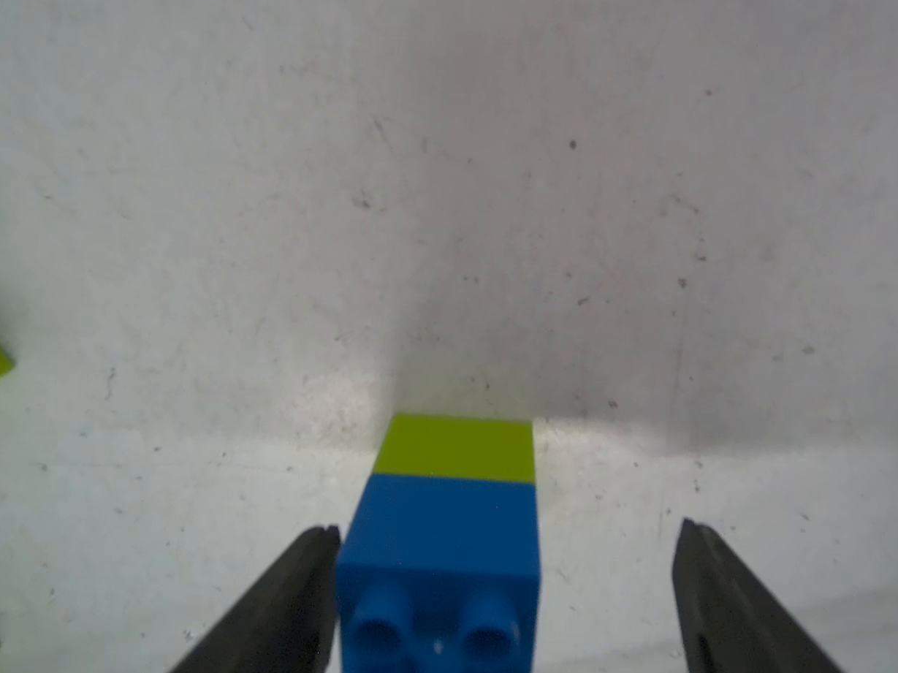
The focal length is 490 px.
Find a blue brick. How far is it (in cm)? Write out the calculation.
Pixel: (440, 553)
Edge pixels: (337, 593), (538, 593)
Size in pixels = 538 - 337 = 201 px
Real size: about 3.2 cm
Distance = focal length * real size / size in pixels = 490 * 3.2 / 201 = 7.8 cm
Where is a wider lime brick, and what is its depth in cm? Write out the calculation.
Pixel: (430, 446)
Edge pixels: (383, 442), (533, 453)
Size in pixels = sqrt((533 - 383)^2 + (453 - 442)^2) = 150 px
Real size: about 3.1 cm
Distance = focal length * real size / size in pixels = 490 * 3.1 / 150 = 10.1 cm
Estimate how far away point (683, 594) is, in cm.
10.0
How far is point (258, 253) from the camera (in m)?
0.099
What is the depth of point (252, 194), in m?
0.096
